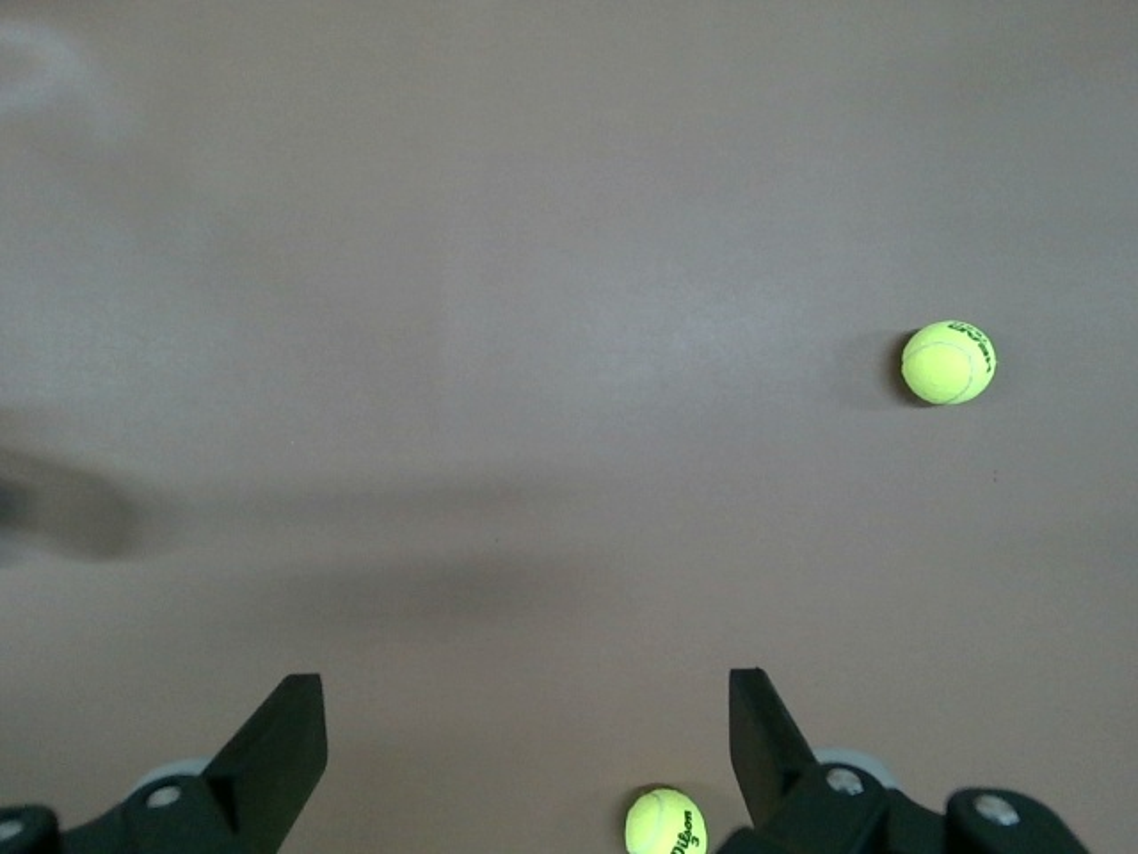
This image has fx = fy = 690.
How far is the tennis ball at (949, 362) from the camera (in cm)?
54.5
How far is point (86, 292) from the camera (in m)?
0.58
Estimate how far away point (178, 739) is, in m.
0.61
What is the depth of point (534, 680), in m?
0.60
